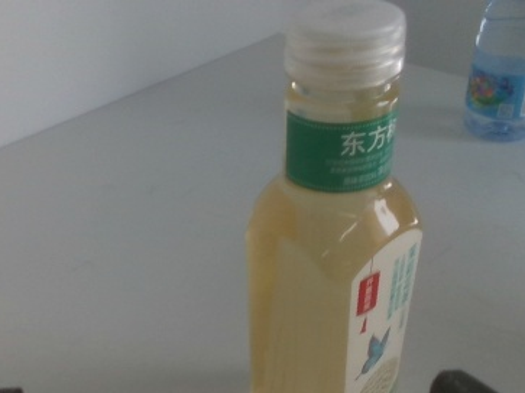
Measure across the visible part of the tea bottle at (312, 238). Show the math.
True size ≈ 6.7 cm
Endpoints: (246, 238), (421, 238)
Size in the image = 421 - 246 = 175 px
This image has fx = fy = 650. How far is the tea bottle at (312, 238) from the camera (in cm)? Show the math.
Depth = focal length * true size / size in the image = 650 * 6.7 / 175 = 24.9 cm
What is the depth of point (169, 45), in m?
0.700
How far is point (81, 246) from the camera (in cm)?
47.1
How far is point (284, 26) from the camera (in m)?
0.812
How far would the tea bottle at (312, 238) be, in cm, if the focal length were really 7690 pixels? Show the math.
Depth = focal length * true size / size in the image = 7690 * 6.7 / 175 = 294.4 cm
